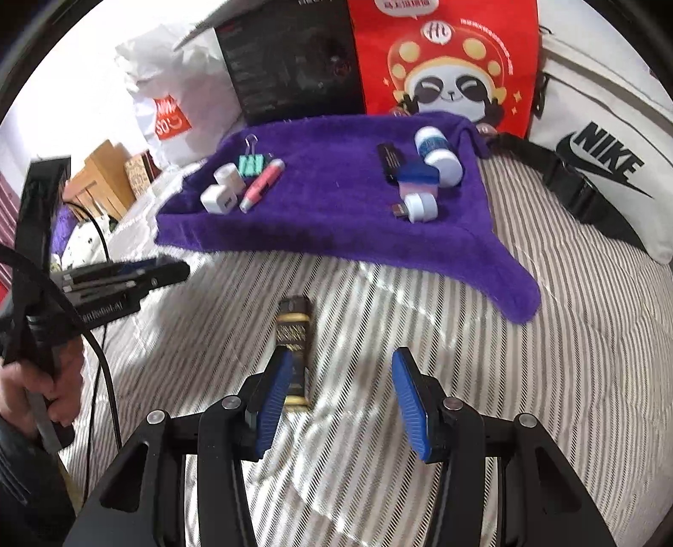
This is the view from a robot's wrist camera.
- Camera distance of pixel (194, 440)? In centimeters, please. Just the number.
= 6.0
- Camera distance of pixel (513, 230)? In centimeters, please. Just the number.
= 19.3
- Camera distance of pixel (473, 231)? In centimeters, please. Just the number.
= 14.9
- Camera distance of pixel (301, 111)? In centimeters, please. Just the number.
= 34.8
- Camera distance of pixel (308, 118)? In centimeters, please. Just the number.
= 31.7
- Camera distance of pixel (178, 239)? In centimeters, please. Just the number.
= 25.0
